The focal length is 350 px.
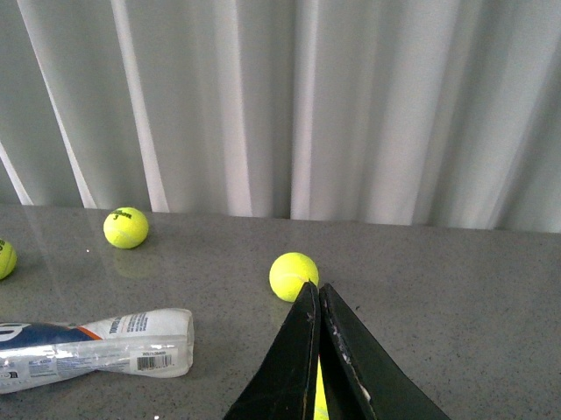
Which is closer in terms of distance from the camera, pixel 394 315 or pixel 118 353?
pixel 118 353

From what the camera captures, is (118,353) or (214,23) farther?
(214,23)

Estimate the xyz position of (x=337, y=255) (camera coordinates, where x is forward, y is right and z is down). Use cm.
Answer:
(58.9, 9.5, 7.0)

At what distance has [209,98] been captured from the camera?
599 millimetres

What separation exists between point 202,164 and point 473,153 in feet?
1.639

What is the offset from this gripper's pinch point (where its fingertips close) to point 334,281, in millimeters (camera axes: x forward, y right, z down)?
(430, 73, 80)

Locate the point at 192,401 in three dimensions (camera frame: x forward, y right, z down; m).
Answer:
(0.359, -0.092, 0.194)

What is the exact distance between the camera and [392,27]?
20.34 inches

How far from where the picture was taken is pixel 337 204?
2.249 feet

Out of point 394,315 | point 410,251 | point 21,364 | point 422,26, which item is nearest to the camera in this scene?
point 21,364

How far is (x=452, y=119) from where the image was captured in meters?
0.603

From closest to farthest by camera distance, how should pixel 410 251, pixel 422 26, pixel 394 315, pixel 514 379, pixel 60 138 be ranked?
pixel 514 379
pixel 394 315
pixel 422 26
pixel 410 251
pixel 60 138

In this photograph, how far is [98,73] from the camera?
0.587 m

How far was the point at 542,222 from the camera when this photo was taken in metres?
0.674

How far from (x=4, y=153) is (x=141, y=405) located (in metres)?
0.586

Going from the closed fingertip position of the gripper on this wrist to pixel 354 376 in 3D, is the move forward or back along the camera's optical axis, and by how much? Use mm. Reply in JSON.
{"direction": "back", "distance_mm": 35}

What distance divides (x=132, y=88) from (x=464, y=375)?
2.002ft

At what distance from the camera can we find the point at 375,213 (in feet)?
2.252

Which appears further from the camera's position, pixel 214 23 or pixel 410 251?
pixel 410 251

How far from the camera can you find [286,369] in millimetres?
66

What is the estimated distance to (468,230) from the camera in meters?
0.667

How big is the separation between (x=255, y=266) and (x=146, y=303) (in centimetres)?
17.0

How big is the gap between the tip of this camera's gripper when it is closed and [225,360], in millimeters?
343

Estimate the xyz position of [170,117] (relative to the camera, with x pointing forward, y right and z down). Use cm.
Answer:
(60.3, -19.1, -16.8)

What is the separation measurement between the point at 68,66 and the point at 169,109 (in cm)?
16.9

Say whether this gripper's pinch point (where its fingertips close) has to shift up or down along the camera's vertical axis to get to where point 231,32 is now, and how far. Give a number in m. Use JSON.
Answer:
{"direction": "up", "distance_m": 0.291}

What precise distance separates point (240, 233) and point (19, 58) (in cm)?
47.6
